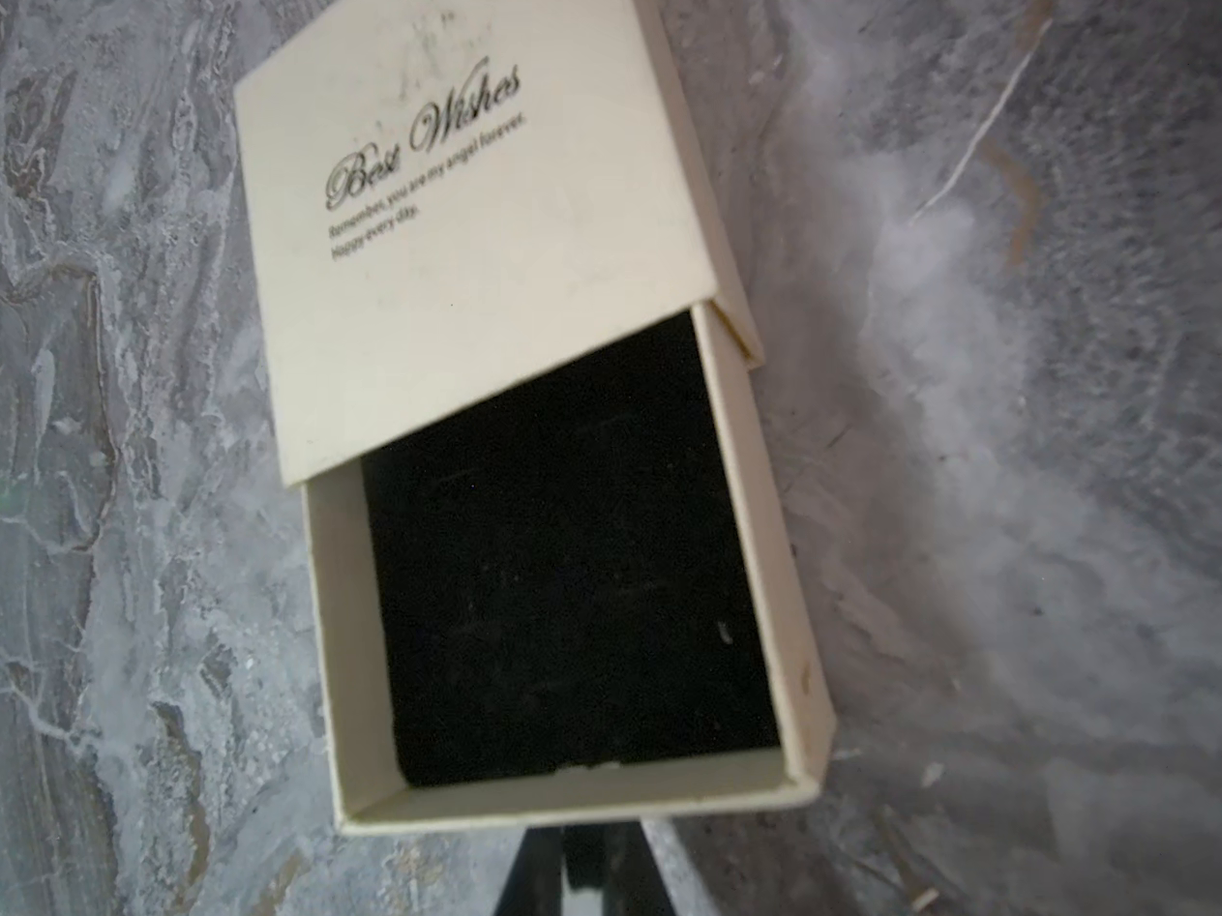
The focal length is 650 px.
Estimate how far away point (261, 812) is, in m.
0.155
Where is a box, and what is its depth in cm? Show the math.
Location: (570, 656)
Edge pixels: (273, 413), (756, 334)
Apparent span = sqrt((756 - 273)**2 + (413 - 334)**2) = 489 px
Actual span ~ 8.2 cm
Distance from the camera = focal length * actual span / apparent span = 650 * 8.2 / 489 = 10.9 cm
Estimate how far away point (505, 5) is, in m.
0.100
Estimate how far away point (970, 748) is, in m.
0.095
